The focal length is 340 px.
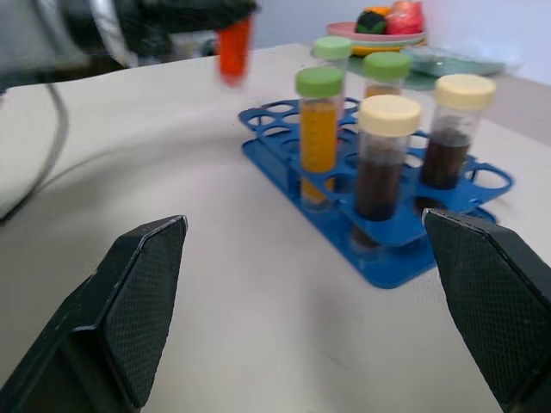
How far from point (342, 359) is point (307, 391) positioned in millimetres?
27

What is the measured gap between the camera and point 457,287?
0.270ft

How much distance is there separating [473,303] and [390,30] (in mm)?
775

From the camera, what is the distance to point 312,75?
258 millimetres

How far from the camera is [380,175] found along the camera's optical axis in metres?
0.23

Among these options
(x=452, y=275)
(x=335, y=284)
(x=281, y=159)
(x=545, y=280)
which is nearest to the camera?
(x=545, y=280)

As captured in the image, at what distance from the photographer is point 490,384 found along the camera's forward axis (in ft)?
0.23

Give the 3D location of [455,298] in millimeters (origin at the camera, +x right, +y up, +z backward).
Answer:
(46, -23, -84)

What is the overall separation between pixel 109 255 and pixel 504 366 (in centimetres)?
8.2

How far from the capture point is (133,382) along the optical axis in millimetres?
64

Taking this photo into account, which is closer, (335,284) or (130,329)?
(130,329)

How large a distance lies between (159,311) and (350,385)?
13.8cm

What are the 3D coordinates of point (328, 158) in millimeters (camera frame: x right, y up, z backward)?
(48, 40, -282)

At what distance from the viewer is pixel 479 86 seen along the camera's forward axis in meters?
0.22

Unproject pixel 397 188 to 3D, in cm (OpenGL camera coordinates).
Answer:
(8.8, 1.2, -23.7)

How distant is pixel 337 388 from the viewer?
0.18 metres

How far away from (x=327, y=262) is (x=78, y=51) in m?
0.24

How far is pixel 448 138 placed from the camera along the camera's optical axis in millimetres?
243

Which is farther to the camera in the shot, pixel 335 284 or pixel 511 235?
pixel 335 284

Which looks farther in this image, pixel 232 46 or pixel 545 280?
pixel 232 46

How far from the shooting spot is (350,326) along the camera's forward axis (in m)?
0.21

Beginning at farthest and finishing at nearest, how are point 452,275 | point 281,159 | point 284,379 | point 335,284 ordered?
point 281,159 > point 335,284 > point 284,379 > point 452,275

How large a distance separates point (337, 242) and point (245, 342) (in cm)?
10.5
